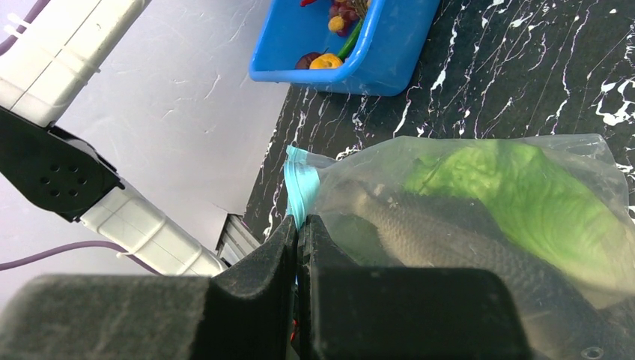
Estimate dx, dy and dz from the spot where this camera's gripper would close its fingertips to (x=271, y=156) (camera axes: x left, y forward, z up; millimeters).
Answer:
(93, 561, 76)

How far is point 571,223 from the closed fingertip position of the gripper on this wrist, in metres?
0.236

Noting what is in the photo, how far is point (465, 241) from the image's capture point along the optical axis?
26.6 cm

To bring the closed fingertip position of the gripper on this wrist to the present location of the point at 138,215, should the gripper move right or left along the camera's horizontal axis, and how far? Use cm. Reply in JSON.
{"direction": "left", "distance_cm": 19.3}

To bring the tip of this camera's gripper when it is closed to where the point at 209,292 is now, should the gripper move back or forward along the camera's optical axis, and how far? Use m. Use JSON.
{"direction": "back", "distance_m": 0.110}

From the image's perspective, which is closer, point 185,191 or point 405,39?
point 405,39

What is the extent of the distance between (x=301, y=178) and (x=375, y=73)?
0.294 m

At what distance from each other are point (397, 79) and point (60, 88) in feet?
1.220

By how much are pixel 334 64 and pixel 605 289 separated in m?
0.436

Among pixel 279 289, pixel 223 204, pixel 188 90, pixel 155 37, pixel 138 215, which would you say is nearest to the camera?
pixel 279 289

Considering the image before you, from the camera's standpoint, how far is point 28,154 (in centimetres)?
28.3

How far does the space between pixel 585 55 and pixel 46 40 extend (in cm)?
48.6

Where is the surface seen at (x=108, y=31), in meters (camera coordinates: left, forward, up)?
(0.198, 0.302, 0.142)

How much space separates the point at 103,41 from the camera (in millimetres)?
303

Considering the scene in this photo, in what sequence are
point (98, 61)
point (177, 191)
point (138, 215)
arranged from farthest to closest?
1. point (177, 191)
2. point (138, 215)
3. point (98, 61)

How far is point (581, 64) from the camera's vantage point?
0.299 m

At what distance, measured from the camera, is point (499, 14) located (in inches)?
14.74

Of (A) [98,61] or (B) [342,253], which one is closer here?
(B) [342,253]

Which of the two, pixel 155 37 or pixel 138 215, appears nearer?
pixel 138 215

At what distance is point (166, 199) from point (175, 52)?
0.979 feet

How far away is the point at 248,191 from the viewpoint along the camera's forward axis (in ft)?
2.530

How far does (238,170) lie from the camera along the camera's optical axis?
75.9cm

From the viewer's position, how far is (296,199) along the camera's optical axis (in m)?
0.139

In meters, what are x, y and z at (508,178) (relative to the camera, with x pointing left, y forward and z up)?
(-0.167, 0.283, 0.005)

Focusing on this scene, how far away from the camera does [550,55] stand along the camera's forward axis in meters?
0.322

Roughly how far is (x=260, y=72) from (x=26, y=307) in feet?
1.805

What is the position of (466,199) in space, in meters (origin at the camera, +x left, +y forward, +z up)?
(-0.124, 0.271, -0.013)
